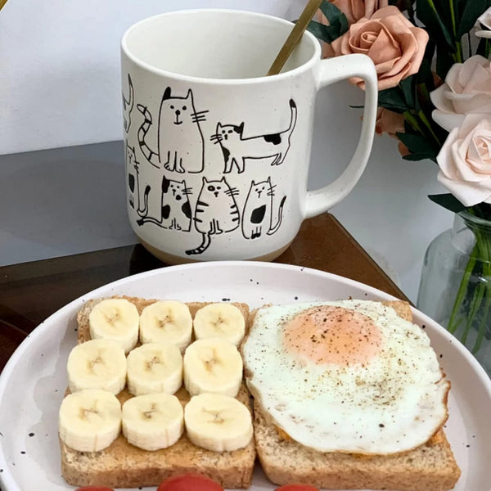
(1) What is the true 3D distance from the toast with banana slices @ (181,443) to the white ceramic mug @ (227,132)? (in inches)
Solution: 6.3in
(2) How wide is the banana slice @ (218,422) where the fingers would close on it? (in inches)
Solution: 1.3in
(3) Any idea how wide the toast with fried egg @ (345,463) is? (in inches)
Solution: 3.8in
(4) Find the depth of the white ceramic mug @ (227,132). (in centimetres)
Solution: 56.4cm
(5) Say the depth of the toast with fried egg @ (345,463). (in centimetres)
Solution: 50.6cm
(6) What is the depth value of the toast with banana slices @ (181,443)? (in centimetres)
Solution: 51.4cm
